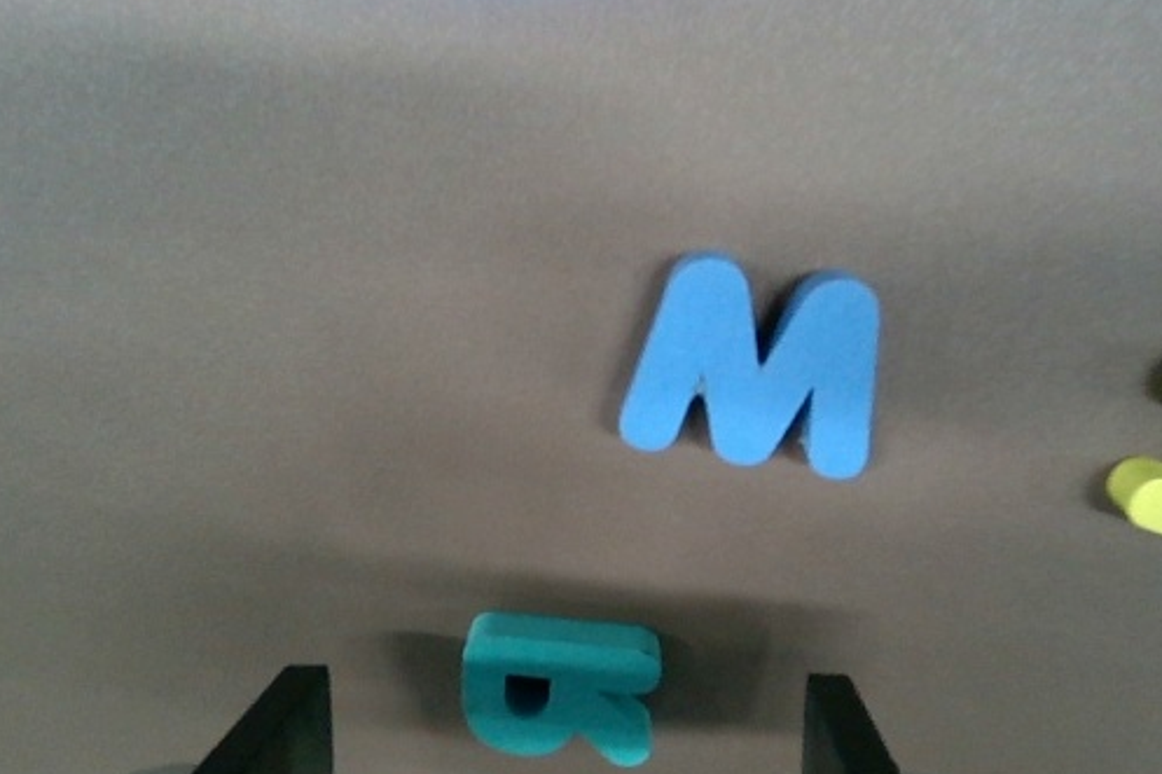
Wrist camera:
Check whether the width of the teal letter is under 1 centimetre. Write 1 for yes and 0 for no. 0
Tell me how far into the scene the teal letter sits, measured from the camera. Depth: 15.7 centimetres.
